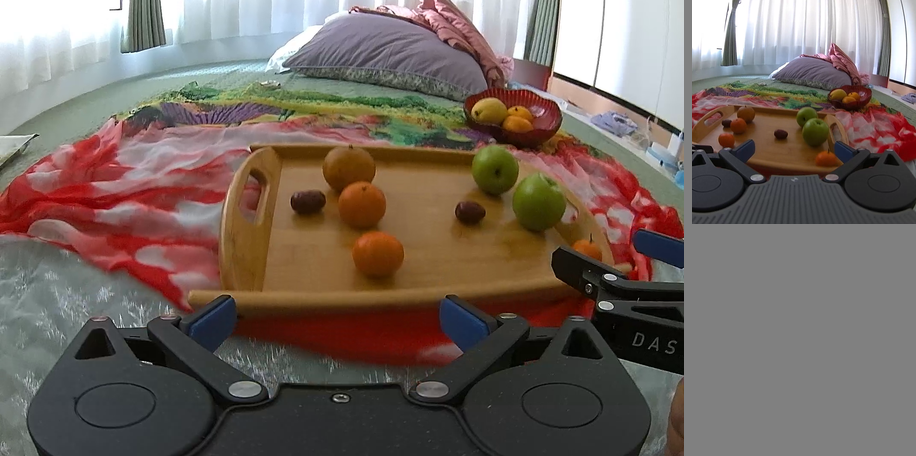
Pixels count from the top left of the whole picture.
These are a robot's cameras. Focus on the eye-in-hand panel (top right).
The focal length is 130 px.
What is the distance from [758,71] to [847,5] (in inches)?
64.47

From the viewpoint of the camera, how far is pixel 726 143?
0.704 feet

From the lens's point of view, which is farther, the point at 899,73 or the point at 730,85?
the point at 899,73

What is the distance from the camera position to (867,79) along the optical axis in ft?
4.20

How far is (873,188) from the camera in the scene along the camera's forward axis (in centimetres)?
4.6

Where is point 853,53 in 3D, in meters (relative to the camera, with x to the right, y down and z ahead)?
(0.684, -0.789, 1.526)

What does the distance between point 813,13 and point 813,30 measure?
0.872 feet

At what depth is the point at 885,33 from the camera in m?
1.28

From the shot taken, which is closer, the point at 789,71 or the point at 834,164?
the point at 834,164

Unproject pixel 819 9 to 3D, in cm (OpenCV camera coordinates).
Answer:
(23.2, -136.3, 129.9)

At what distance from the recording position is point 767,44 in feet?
4.99

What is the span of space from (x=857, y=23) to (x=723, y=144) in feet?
6.22

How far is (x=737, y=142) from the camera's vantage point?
249 millimetres

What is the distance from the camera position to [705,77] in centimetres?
121.3

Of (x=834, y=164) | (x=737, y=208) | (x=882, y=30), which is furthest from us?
(x=882, y=30)

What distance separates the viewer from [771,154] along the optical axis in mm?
232

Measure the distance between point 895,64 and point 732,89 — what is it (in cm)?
170.3
